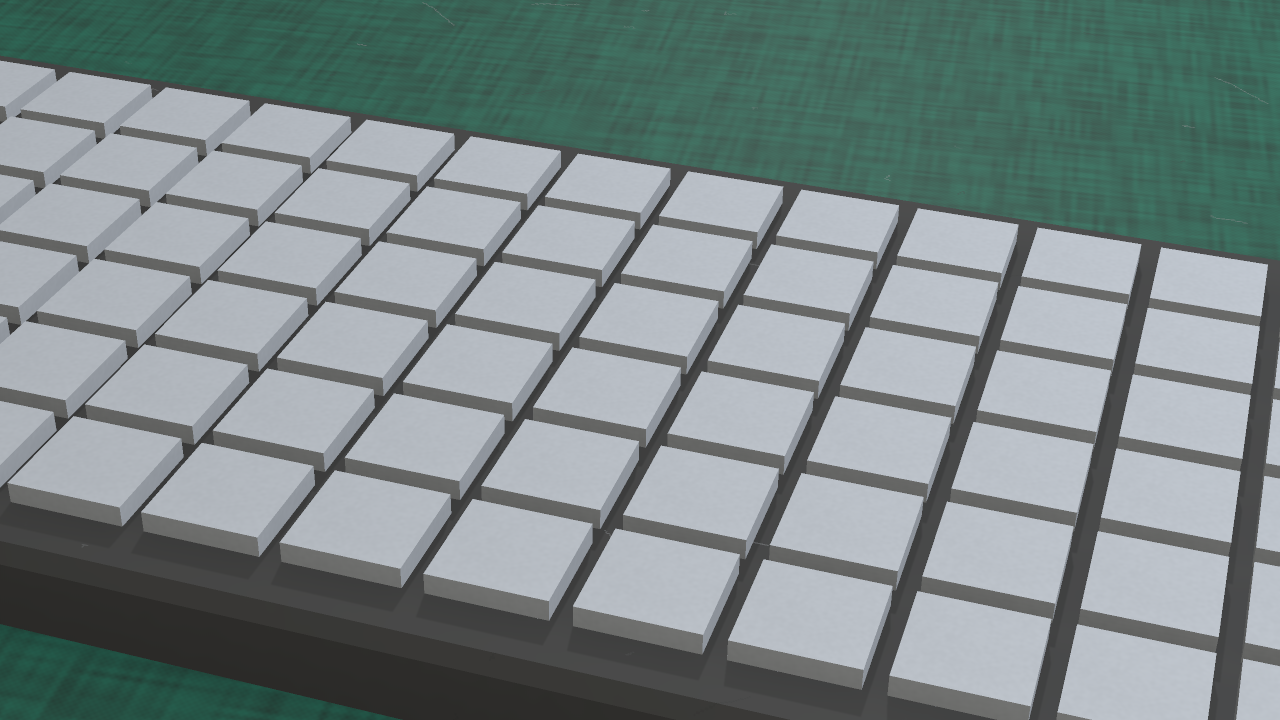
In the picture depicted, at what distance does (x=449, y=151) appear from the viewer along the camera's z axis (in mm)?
349

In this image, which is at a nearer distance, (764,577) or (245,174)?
(764,577)

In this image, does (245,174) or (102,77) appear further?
(102,77)

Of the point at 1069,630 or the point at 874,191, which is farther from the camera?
the point at 874,191

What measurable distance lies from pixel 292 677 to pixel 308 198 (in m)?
0.101

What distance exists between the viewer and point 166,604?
0.253 metres

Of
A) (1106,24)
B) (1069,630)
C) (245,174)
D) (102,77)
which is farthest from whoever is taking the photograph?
(1106,24)

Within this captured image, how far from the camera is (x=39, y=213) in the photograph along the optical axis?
324 mm

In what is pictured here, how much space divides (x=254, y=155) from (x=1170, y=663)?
178 millimetres

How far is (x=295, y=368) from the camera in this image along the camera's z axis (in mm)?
290

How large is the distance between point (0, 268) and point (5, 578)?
6.7 cm

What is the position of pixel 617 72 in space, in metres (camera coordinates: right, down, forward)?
(-0.004, -0.057, 0.412)

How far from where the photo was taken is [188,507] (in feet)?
0.856

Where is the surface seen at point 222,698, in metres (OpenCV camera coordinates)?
(-0.051, 0.042, 0.256)

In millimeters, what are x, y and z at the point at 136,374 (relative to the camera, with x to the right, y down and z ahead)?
(-69, 2, 286)

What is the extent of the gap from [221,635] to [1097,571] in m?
0.107

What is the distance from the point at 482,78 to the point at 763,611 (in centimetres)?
18.9

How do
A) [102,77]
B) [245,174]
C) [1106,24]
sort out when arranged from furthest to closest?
1. [1106,24]
2. [102,77]
3. [245,174]

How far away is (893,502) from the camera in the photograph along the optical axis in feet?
0.866

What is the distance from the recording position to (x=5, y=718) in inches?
9.95

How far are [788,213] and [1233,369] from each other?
0.074m

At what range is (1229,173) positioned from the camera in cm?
37.9

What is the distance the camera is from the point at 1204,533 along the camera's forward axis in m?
0.260
